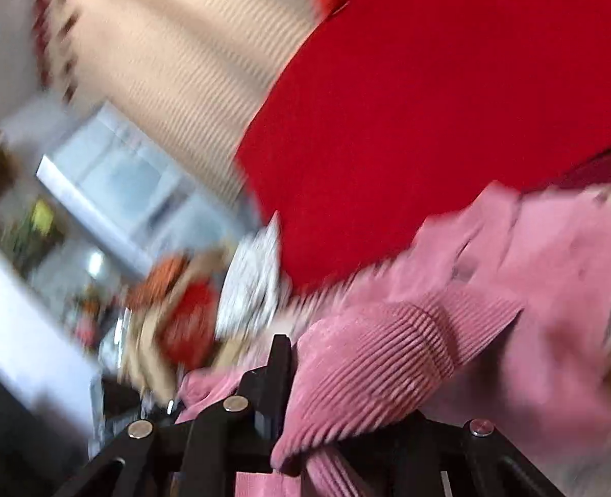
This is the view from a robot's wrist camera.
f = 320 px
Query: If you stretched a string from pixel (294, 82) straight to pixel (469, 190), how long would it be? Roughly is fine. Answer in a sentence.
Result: It comes to 52 centimetres.
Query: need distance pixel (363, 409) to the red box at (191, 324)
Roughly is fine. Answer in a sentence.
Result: The distance is about 99 centimetres.
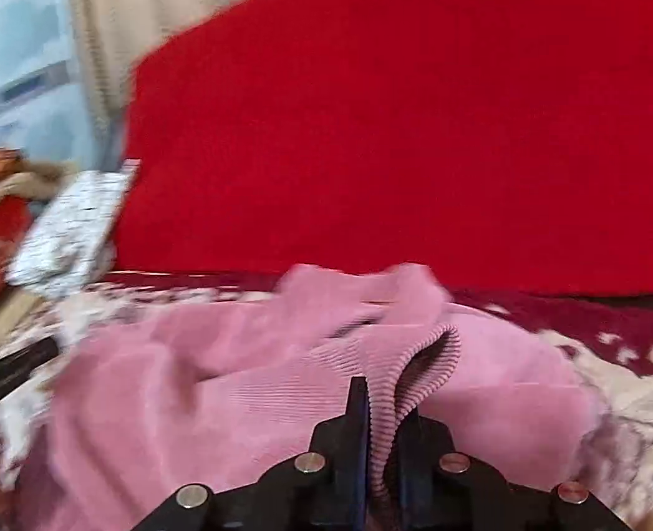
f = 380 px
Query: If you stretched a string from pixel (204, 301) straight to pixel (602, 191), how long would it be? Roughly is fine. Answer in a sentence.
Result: It comes to 47 centimetres.
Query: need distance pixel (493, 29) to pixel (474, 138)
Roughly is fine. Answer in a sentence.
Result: The distance is about 16 centimetres.
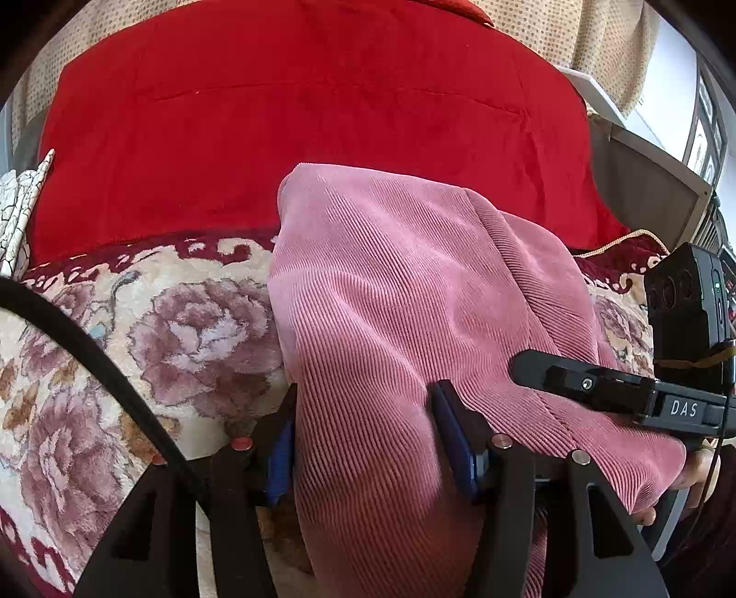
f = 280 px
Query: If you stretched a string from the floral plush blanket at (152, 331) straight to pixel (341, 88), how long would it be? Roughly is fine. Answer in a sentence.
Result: It comes to 42 centimetres.
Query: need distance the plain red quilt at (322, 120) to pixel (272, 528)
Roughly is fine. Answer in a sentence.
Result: The distance is about 47 centimetres.
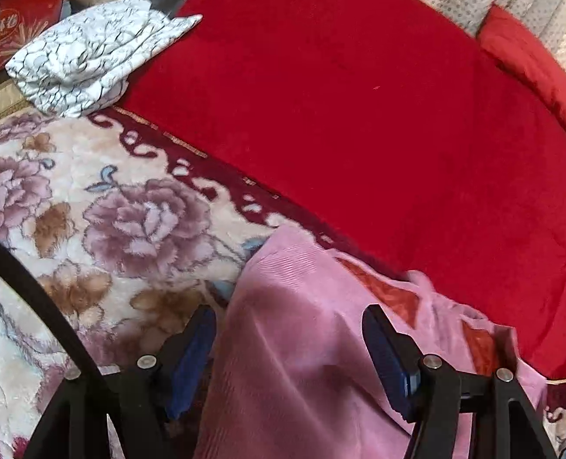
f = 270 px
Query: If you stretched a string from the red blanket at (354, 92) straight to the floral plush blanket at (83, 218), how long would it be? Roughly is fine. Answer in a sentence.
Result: It comes to 41 centimetres.
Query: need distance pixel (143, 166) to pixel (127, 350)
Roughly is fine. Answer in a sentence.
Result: The distance is about 23 centimetres.
